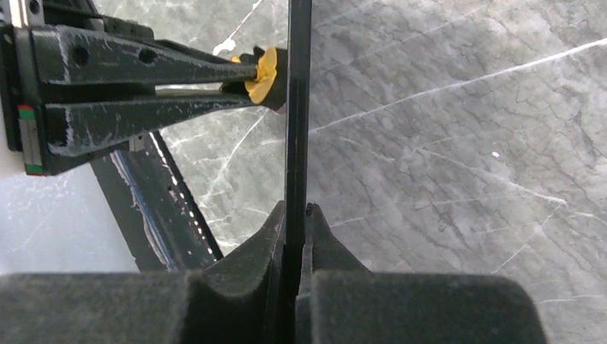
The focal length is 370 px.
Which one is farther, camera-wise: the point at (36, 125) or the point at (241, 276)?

point at (36, 125)

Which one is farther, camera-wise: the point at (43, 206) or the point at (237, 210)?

point at (43, 206)

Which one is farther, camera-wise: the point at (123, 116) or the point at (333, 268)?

point at (123, 116)

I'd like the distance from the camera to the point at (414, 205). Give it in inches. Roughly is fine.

10

